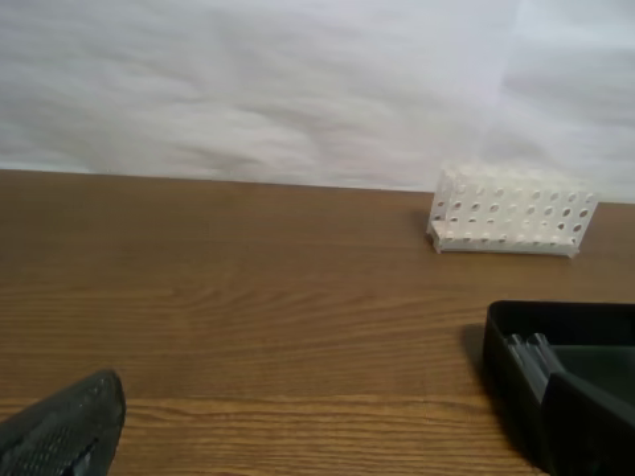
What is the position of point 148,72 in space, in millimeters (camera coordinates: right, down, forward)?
(-219, -216, 562)

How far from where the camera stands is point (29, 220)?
49.4 centimetres

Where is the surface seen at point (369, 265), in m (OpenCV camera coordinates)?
(0.057, 0.029, 0.464)

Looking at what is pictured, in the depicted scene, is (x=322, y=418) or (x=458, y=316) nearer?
(x=322, y=418)

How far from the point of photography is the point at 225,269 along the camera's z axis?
0.438 m

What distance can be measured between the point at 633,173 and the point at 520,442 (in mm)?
575

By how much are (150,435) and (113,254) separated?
23.0 centimetres

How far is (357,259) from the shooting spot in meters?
0.471

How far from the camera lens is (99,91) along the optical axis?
572mm

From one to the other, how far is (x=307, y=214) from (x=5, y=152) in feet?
1.426

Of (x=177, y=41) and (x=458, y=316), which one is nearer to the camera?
(x=458, y=316)

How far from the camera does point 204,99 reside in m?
0.580

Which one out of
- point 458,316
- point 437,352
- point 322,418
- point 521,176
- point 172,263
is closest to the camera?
point 322,418

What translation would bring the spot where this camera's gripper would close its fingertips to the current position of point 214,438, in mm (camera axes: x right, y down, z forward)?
(-69, 92, 178)

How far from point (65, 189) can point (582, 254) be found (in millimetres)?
670

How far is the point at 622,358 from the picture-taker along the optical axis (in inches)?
14.20

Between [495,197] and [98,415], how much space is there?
460 millimetres

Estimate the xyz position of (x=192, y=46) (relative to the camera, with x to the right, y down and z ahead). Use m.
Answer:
(-0.158, -0.243, 0.547)

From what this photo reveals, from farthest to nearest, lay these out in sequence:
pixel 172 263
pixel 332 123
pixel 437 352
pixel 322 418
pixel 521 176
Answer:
pixel 332 123 > pixel 521 176 > pixel 172 263 > pixel 437 352 > pixel 322 418

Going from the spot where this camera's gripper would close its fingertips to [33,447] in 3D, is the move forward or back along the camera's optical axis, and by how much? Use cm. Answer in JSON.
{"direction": "back", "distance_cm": 2.5}

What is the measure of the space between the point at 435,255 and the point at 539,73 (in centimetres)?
31.0

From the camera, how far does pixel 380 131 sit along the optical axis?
60.8 centimetres

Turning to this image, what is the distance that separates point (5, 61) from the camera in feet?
1.808

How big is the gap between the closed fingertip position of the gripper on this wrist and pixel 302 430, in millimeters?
209

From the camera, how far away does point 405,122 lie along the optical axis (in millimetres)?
603

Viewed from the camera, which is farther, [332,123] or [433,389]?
[332,123]

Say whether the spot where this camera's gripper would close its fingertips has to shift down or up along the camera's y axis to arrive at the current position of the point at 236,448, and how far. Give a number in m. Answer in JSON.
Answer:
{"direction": "down", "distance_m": 0.096}
